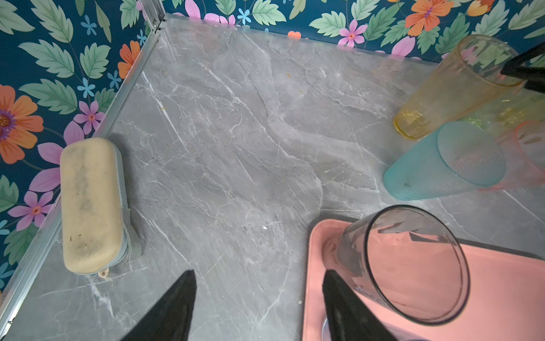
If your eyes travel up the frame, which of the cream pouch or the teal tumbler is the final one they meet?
the teal tumbler

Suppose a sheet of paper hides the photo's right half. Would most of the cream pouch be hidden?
no

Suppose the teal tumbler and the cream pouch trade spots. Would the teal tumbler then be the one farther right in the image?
no

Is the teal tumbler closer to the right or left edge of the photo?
right

